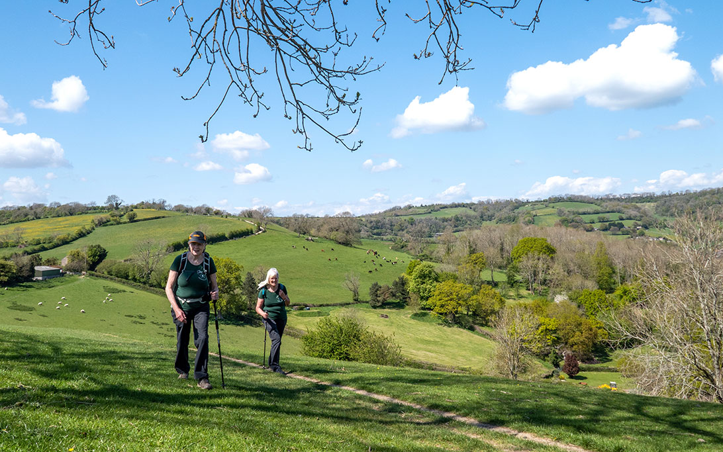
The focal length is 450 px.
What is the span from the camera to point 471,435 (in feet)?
26.3

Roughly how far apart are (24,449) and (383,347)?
32.1 metres

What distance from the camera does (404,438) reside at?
23.0 feet

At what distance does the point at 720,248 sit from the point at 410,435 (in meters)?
22.8

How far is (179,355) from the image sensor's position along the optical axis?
8576mm

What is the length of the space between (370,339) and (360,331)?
59.8 inches

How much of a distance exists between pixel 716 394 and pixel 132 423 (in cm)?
2604

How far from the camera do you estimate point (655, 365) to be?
81.1 ft

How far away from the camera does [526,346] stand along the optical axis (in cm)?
4798

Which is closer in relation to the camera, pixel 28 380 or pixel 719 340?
pixel 28 380

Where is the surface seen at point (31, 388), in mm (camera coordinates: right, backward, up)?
(-4700, -6381, -2297)

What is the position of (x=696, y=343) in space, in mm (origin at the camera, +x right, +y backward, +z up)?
(17235, -23988, -6024)

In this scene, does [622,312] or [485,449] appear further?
[622,312]

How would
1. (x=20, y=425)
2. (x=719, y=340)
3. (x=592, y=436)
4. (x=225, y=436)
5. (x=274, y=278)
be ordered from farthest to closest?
(x=719, y=340)
(x=274, y=278)
(x=592, y=436)
(x=225, y=436)
(x=20, y=425)

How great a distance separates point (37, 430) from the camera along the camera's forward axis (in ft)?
15.0

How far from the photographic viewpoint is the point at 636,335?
999 inches

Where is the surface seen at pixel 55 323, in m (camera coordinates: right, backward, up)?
(-33.69, -48.98, -10.63)

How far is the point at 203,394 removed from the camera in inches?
304

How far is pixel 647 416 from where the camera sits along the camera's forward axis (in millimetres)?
10578

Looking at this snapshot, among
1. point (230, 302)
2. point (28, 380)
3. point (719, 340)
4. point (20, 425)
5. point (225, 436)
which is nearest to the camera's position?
point (20, 425)

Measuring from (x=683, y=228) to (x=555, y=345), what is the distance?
48.2 metres

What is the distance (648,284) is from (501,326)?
2122 cm
